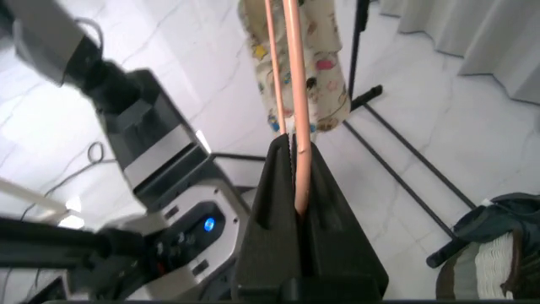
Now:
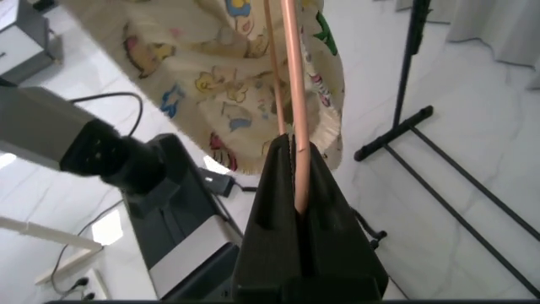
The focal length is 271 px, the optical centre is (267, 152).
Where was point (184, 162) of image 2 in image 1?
[157, 89]
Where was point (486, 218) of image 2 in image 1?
[419, 178]
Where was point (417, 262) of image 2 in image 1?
[361, 214]
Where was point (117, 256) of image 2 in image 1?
[83, 217]
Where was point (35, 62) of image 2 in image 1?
out of view
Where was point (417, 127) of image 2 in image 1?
[368, 103]
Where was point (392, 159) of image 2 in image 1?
[346, 130]
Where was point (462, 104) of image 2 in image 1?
[407, 85]
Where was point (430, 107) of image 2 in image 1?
[380, 86]
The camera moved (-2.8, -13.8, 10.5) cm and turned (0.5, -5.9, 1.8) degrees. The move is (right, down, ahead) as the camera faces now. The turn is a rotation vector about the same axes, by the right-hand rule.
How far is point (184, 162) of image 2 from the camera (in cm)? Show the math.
Match in image 1: (157, 89)
Lens distortion: small
Corrected for the turn = (157, 89) rotated by (-0.5, 5.9, -1.8) degrees = (187, 97)
Disparity in y = 97 - 162 = -65 px
Pixels from centre = 97 - 152 = -55 px
Depth = (focal length · move down - pixels from centre · move ahead) / disparity = (271 · (-13.8) - (-55) · 10.5) / (-65) = (-3739.8 - (-577.5)) / (-65) = -3162.3 / (-65) = 48.7 cm
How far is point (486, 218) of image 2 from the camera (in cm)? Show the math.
Match in image 1: (419, 178)
Lens distortion: too large to triangulate
Depth ≈ 93.9 cm
